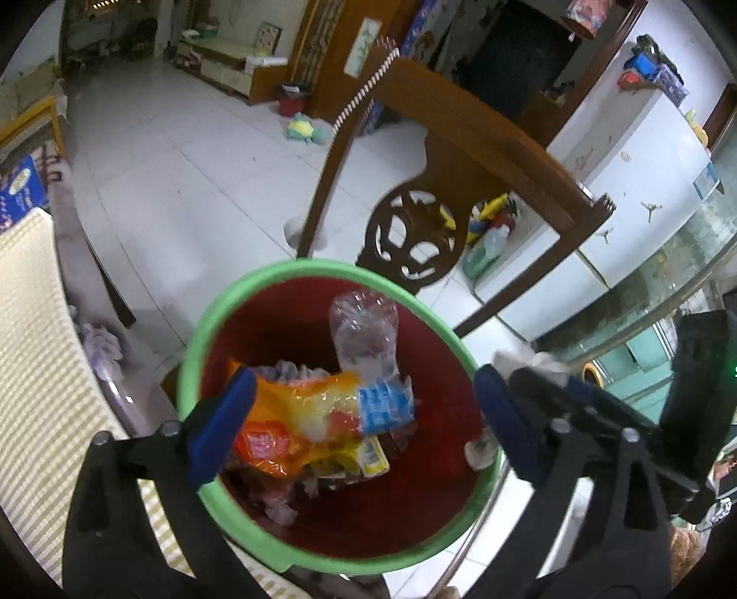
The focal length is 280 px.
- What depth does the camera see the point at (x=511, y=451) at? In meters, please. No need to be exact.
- 0.07 m from the camera.
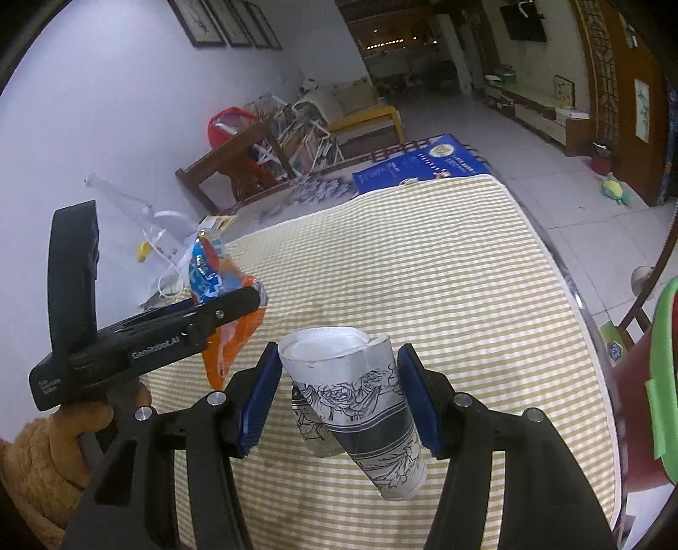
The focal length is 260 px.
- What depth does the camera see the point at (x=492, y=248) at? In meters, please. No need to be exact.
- 0.29 m from the camera.
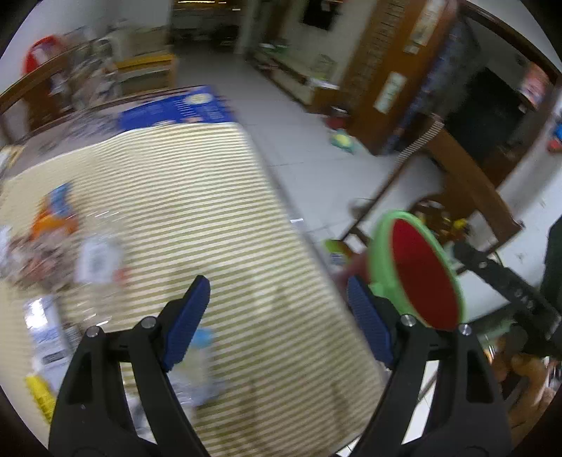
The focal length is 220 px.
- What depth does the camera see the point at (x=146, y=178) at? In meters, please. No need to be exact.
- 0.30 m from the camera.
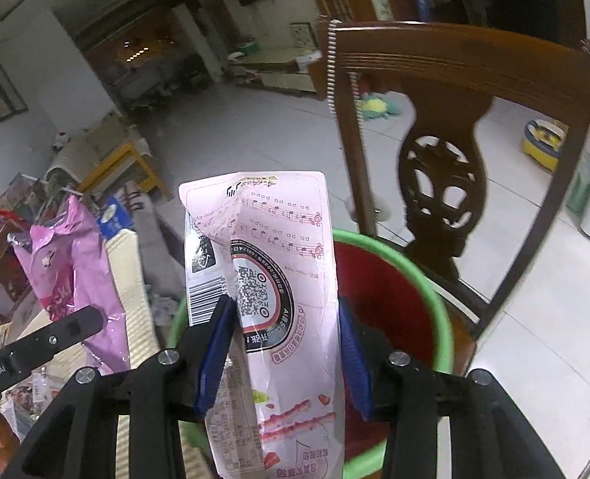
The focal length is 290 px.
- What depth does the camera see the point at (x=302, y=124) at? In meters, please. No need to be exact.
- 2.12 m from the camera.
